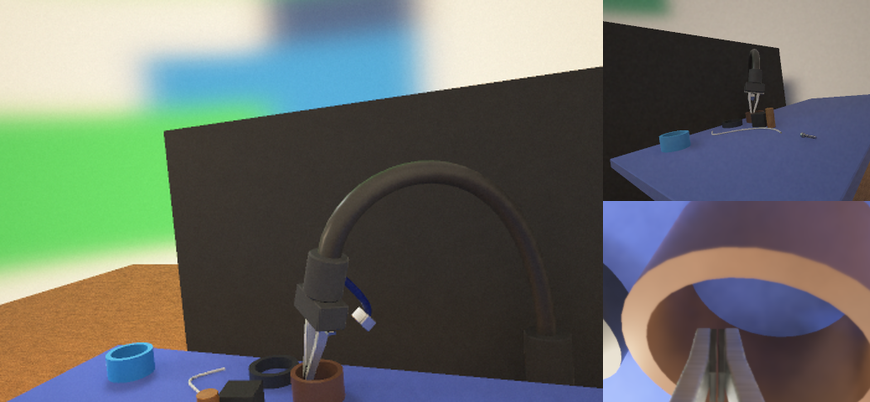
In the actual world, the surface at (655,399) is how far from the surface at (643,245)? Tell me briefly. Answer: Around 147 millimetres.
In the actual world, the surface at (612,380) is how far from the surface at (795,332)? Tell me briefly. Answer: Around 155 millimetres.
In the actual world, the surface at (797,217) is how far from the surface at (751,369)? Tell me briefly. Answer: Around 85 millimetres.
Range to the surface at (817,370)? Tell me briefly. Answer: The surface at (817,370) sits about 141 millimetres away.
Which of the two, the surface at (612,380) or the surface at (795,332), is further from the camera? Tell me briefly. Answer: Farther: the surface at (612,380)
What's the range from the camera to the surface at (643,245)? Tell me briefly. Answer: Approximately 144 millimetres.
